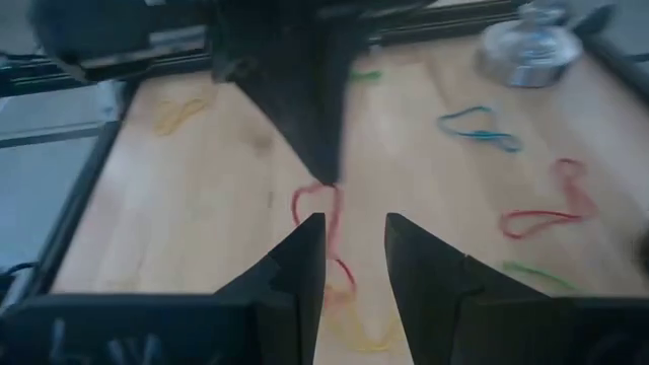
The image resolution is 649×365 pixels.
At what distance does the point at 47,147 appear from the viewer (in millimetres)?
477

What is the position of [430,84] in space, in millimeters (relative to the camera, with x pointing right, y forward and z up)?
(155, 487, 142)

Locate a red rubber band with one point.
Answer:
[333,223]

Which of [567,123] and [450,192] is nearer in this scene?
[450,192]

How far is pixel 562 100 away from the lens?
439mm

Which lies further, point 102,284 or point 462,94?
point 462,94

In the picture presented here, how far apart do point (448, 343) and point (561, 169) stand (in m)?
0.39

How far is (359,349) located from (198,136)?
345mm

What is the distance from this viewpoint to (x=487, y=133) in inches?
16.35

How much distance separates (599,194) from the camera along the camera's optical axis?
1.136 ft

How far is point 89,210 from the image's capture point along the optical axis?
397mm

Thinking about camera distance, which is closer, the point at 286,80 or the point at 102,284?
the point at 286,80

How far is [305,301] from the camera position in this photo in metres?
0.07

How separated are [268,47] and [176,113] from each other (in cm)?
41.7

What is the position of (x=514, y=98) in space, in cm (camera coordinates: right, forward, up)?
(26.0, 45.1, 11.3)

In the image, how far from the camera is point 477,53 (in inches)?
20.17

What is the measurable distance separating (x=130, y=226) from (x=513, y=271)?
40.6cm

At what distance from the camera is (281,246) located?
8.1 centimetres
